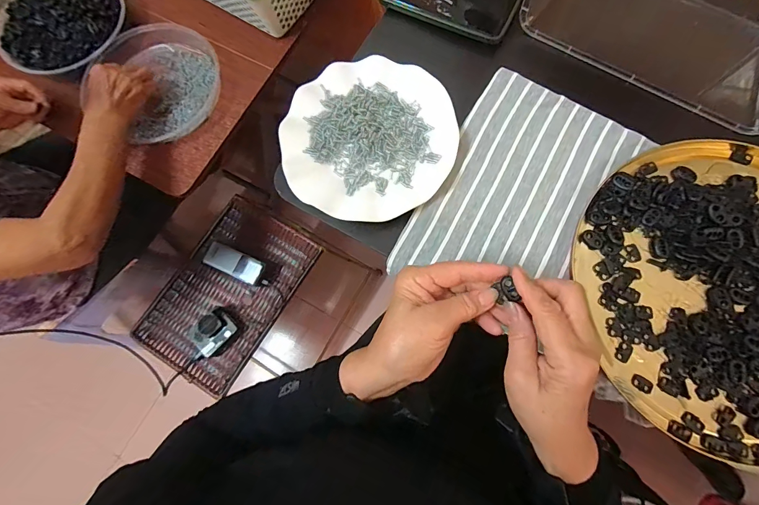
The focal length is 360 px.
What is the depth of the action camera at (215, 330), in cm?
74.2
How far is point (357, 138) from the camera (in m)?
0.379
